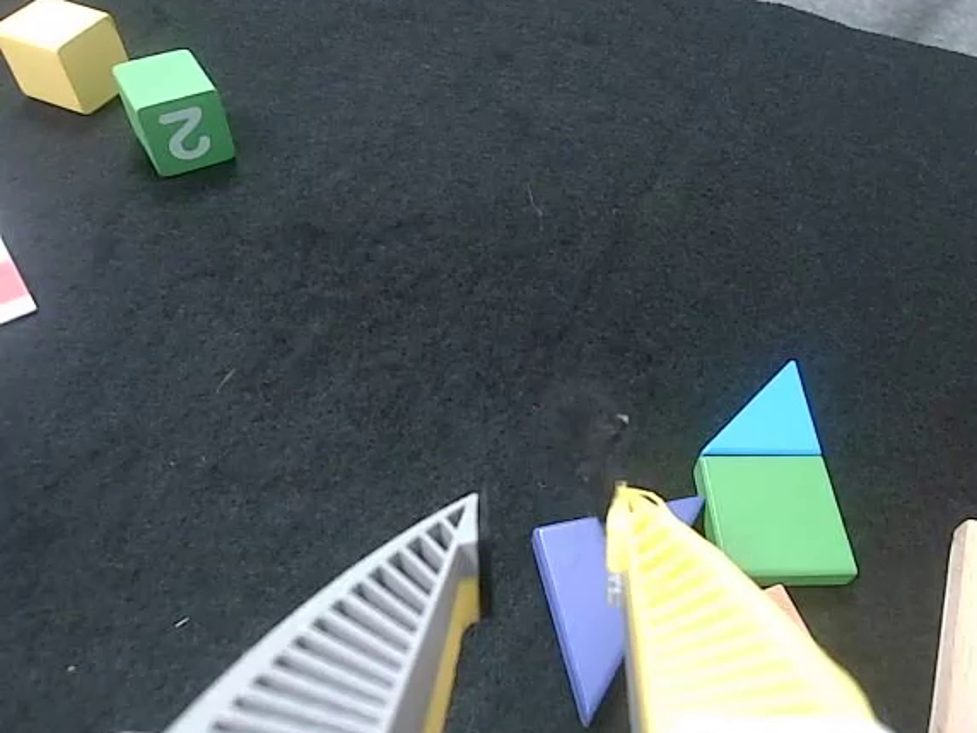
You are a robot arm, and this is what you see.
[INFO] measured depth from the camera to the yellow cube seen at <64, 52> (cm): 26.6
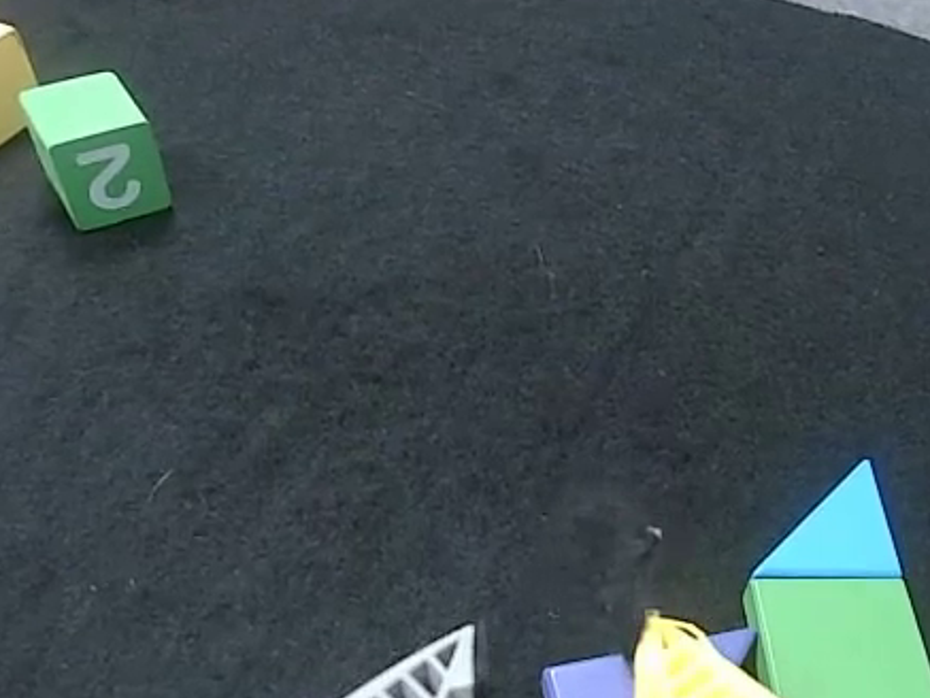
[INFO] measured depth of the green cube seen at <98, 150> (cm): 25.7
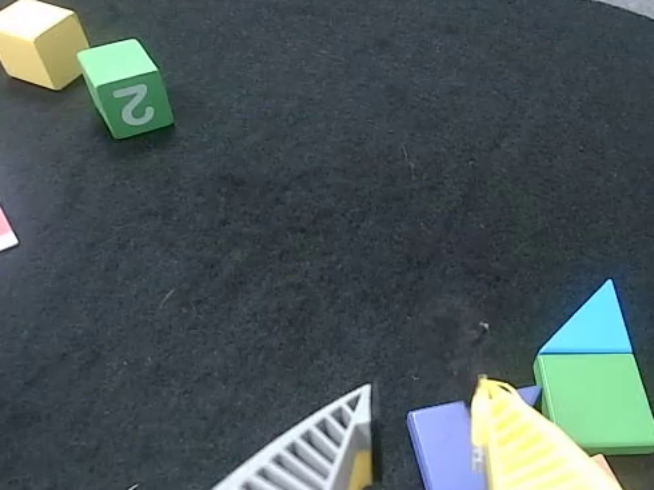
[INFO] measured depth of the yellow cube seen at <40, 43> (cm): 26.7
